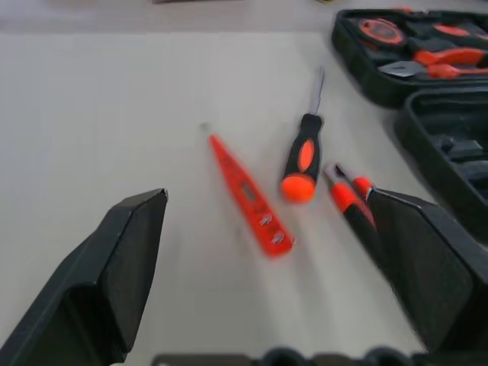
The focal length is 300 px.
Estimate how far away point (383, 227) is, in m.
0.094
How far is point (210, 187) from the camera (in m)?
0.202
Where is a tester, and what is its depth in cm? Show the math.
Position in the image: (248, 194)
Edge pixels: (233, 196), (254, 182)
Apparent span = sqrt((254 - 233)**2 + (196 - 182)**2) = 25 px
Physical span ~ 1.7 cm
Depth = focal length * physical span / apparent span = 300 * 1.7 / 25 = 20.4 cm
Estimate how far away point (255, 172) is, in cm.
21.3
